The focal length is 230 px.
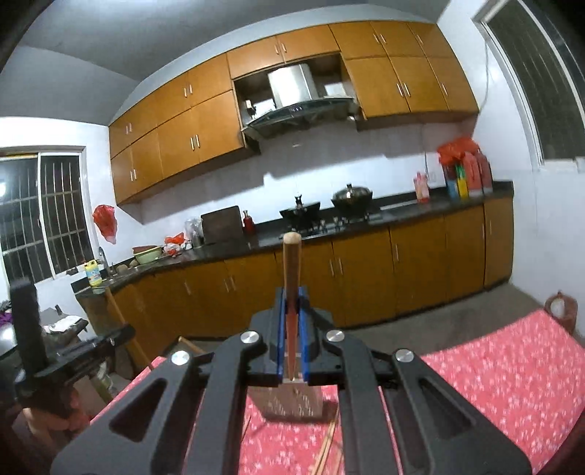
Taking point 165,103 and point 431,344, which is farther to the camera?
point 165,103

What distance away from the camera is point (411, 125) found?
1640mm

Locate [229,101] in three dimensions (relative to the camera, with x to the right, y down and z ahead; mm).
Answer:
(-497, -1086, 1489)

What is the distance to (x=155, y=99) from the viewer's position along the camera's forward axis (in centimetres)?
156.8

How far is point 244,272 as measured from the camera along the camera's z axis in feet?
4.991

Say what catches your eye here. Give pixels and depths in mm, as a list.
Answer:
- metal holder (293, 402): 311 mm

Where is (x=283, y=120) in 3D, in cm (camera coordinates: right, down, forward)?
(-5.7, -84.5, 145.5)

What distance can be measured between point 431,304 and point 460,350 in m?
1.217

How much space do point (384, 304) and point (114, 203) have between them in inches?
108.11

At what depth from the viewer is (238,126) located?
1.526m

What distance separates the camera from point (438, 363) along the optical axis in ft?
1.181

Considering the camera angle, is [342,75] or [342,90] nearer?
[342,75]

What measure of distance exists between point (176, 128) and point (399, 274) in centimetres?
211.5

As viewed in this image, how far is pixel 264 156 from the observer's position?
6.293ft

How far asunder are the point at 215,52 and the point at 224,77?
0.393 m

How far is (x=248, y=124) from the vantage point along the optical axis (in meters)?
1.447

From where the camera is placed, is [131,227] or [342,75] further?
[131,227]

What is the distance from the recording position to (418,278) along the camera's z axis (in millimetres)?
1353
